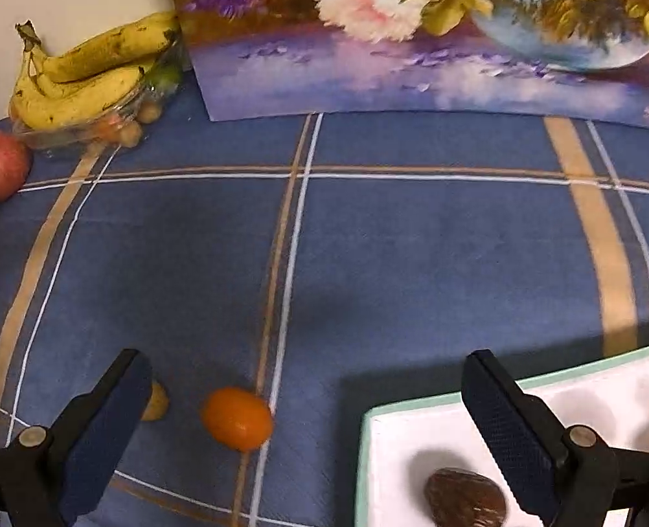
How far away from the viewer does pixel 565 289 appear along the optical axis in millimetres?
206

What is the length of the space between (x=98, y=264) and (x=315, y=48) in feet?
0.772

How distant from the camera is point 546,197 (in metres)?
0.239

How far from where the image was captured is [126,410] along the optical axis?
0.087 m

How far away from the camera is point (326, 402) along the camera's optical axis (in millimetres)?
204

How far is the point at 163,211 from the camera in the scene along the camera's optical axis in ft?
0.936

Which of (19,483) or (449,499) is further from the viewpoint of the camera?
(449,499)

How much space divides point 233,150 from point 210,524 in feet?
0.881

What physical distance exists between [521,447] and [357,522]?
10.7cm

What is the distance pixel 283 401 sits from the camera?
0.680ft

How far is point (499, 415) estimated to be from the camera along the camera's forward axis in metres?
0.086

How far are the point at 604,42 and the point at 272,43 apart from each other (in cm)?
26.7

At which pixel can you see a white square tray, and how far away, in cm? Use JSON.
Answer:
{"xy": [390, 446], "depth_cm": 18.6}

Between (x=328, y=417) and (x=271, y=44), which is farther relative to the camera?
(x=271, y=44)

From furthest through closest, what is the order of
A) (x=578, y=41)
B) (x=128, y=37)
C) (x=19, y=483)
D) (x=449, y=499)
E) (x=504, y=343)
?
(x=128, y=37) → (x=578, y=41) → (x=504, y=343) → (x=449, y=499) → (x=19, y=483)

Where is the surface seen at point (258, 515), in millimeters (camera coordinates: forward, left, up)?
(178, 33, -134)

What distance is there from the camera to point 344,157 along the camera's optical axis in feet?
0.931

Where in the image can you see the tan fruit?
[155,402]

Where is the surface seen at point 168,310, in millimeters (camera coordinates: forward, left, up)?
(243, 100, -31)
